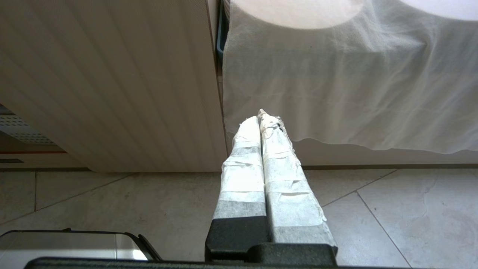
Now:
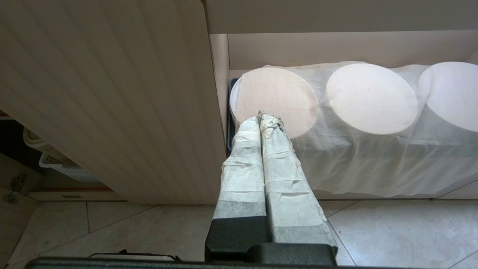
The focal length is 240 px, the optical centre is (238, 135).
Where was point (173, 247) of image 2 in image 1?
[148, 229]
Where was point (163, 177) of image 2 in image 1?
[122, 116]
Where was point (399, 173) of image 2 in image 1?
out of view
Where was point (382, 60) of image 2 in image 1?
out of view
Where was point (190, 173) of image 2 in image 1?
[160, 106]
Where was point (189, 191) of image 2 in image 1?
[166, 147]
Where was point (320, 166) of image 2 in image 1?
[366, 91]
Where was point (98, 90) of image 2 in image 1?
out of view
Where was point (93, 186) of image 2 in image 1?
[42, 148]
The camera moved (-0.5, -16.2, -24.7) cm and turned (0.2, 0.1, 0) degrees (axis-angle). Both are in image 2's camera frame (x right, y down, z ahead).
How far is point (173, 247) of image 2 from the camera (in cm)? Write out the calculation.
Match in image 1: (148, 229)
Lens distortion: small
Corrected for the turn = (148, 229) rotated by (-0.2, -0.1, 0) degrees = (147, 230)
Shift in x = 147 - 173 = -26 px
Pixels from centre = 147 - 238 = -91 px
Depth = (focal length × move right - pixels from centre × move ahead) / shift = (240 × (-0.5) - (-91) × (-24.7)) / (-26) = (-120 - 2247.7) / (-26) = -2367.7 / (-26) = 91.1 cm
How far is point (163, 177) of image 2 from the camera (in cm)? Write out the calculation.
Match in image 1: (122, 116)
Lens distortion: small
Corrected for the turn = (122, 116) rotated by (-0.2, -0.1, 0) degrees = (122, 117)
Shift in y = 117 - 177 = -60 px
Pixels from centre = 117 - 135 = -18 px
Depth = (focal length × move down - pixels from centre × move ahead) / shift = (240 × (-16.2) - (-18) × (-24.7)) / (-60) = (-3888 - 444.6) / (-60) = -4332.6 / (-60) = 72.2 cm
